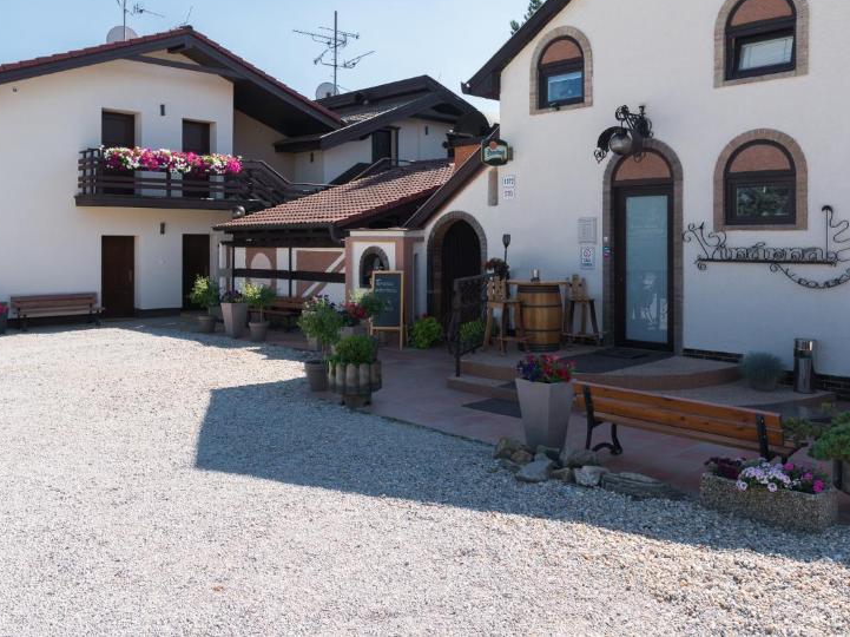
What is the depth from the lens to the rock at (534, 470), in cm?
631.6
